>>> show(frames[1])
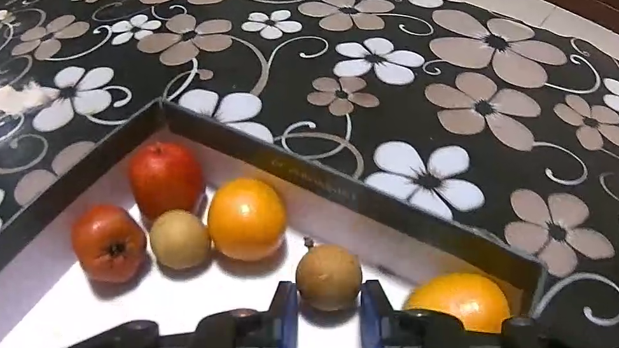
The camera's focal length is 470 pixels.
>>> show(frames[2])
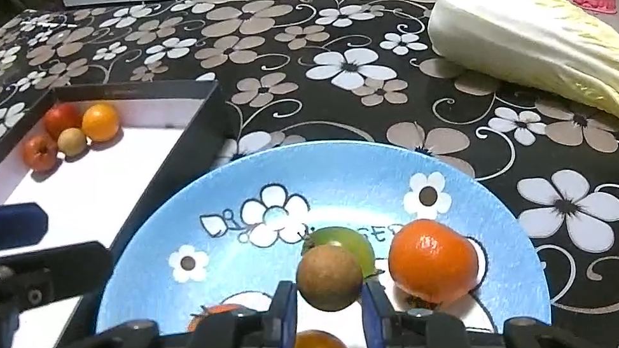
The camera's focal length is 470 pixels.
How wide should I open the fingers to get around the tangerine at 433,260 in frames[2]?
roughly 4.3 cm
